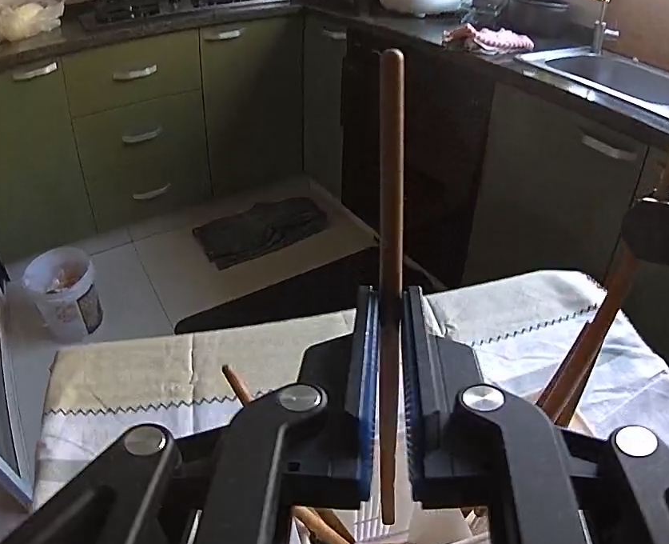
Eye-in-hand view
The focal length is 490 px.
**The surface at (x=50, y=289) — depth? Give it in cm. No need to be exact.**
Close to 134 centimeters.

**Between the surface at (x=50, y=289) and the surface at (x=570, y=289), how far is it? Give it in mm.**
Around 1402 millimeters, point to point.

